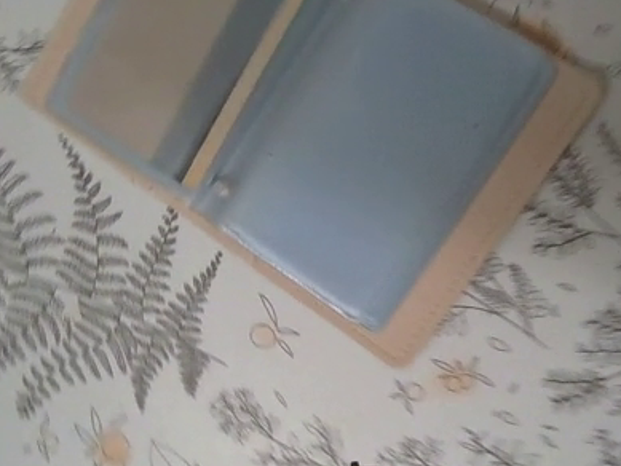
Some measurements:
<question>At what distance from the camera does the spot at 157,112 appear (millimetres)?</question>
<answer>203 mm.</answer>
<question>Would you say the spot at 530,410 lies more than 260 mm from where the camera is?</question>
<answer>No.</answer>
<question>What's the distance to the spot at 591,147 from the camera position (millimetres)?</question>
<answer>185 mm.</answer>
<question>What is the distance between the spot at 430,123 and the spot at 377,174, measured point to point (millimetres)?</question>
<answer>22 mm.</answer>
